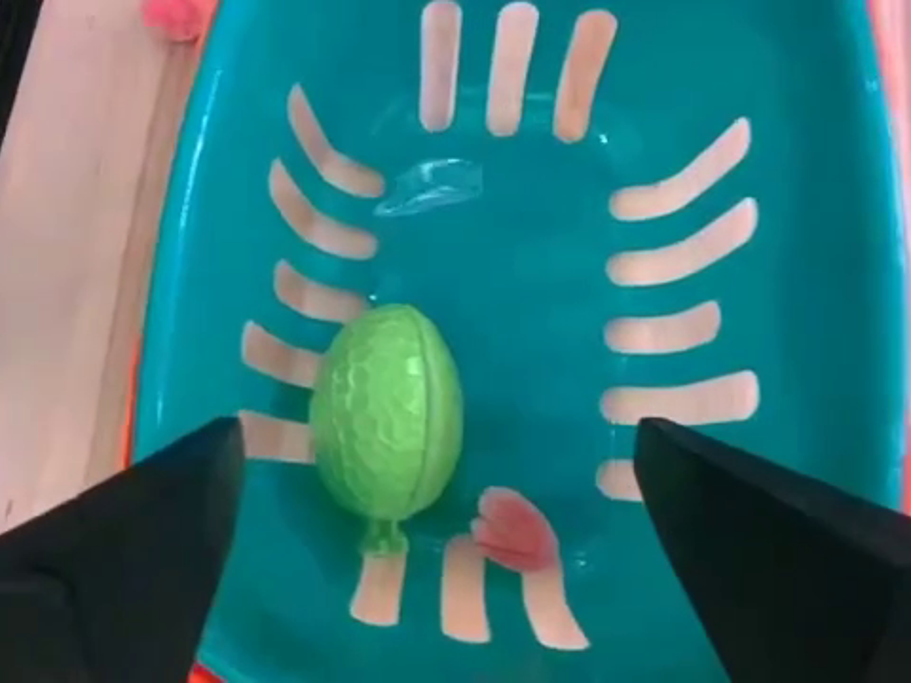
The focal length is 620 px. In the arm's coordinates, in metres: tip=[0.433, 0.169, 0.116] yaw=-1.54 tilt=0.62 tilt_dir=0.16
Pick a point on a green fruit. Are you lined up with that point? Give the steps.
Green fruit: at (388, 389)
Where the gripper would land if lowered straight down: (460, 469)
Gap right in the image ≈ -0.020 m
Gap up in the image ≈ 0.022 m
Image right, in the arm's axes = (cos(yaw), sin(yaw)) = (cos(-1.54), sin(-1.54)) = (0.031, -1.000)
Image up, in the arm's axes = (-sin(yaw), cos(yaw)) = (1.000, 0.031)
Move = gap right × image right + gap up × image up = -0.020 × (0.031, -1.000) + 0.022 × (1.000, 0.031) = (0.021, 0.021) m
Target = tip + move = (0.433, 0.169) + (0.021, 0.021) = (0.454, 0.190) m
Length of the move = √(0.021² + 0.021²) = 0.030 m
Lined up (within 0.02 m)? 0.030 ≥ 0.02, so no
